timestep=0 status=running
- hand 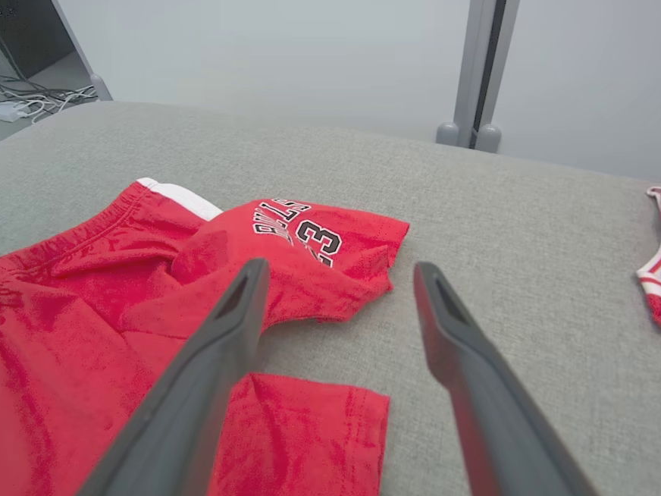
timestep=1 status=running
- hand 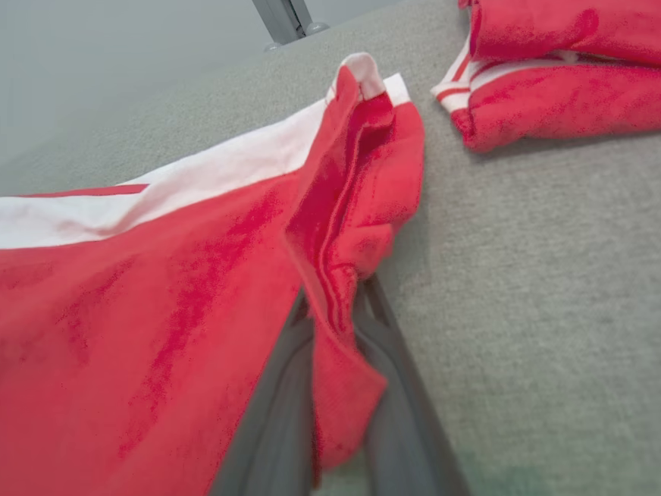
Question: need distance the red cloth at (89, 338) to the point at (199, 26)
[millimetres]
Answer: 546 mm.

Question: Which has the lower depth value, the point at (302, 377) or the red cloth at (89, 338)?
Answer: The point at (302, 377).

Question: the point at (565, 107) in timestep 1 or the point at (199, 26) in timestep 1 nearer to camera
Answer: The point at (565, 107) in timestep 1.

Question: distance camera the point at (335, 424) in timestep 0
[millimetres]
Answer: 188 mm.

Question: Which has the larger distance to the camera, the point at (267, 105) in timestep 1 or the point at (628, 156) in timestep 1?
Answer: The point at (267, 105) in timestep 1.

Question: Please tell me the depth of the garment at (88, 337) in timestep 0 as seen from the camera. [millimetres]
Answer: 230 mm.

